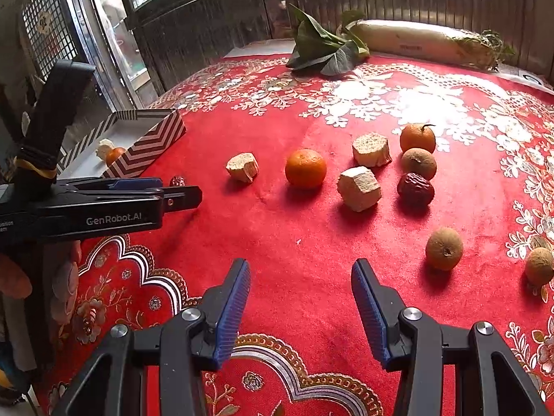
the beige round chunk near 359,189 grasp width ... 3 cm
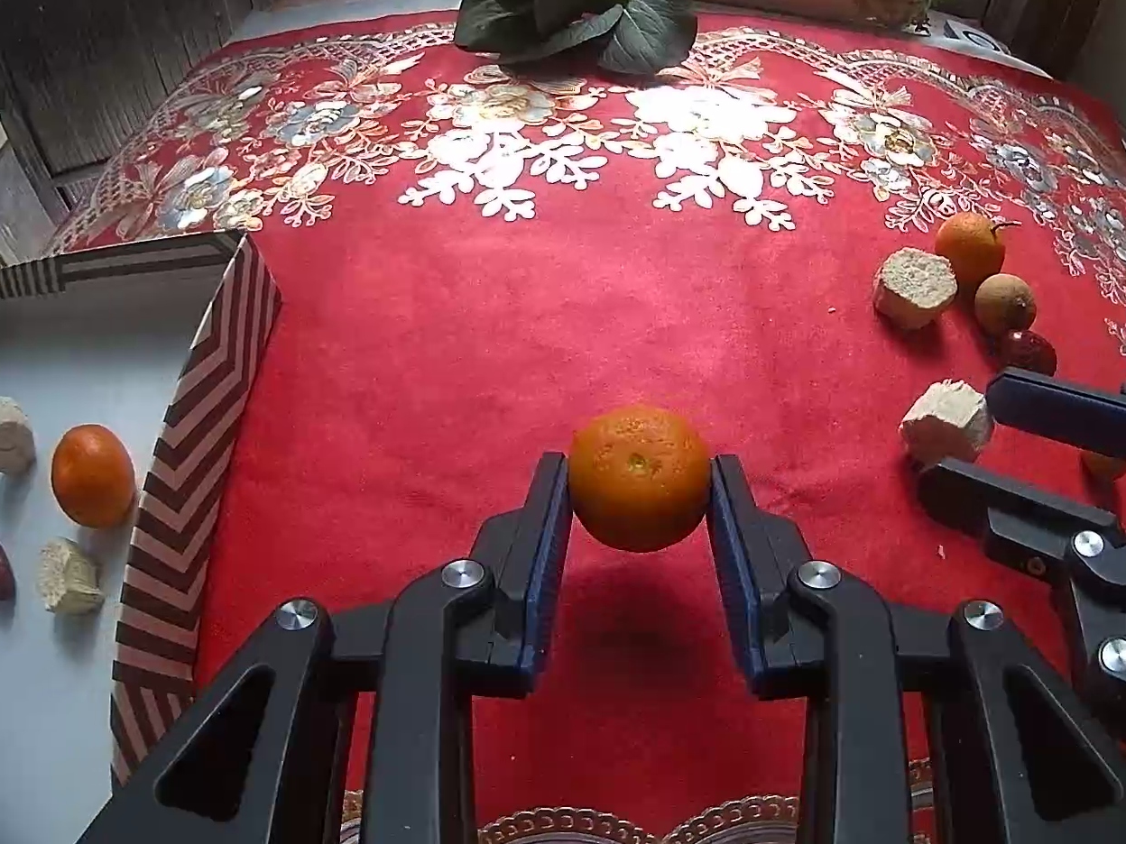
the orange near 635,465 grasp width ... 3 cm
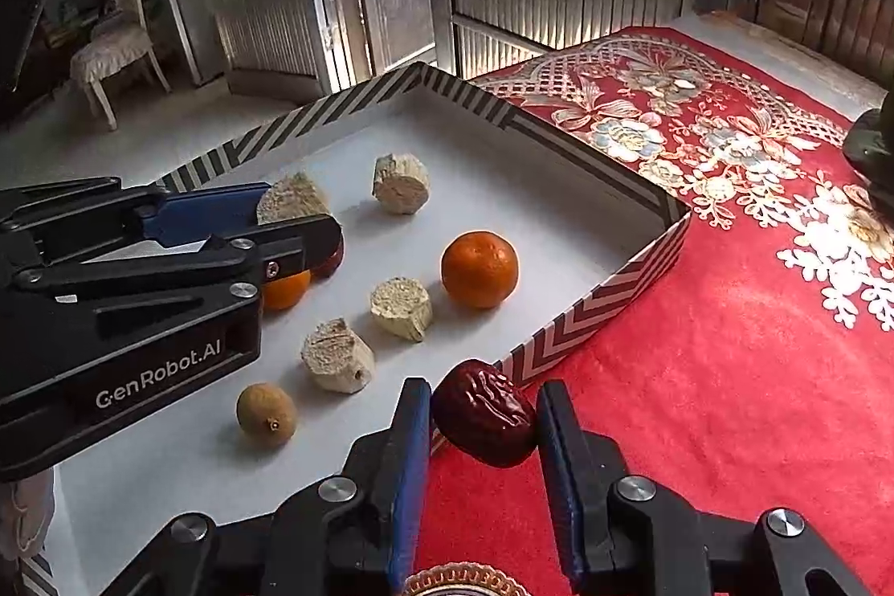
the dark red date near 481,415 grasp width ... 3 cm
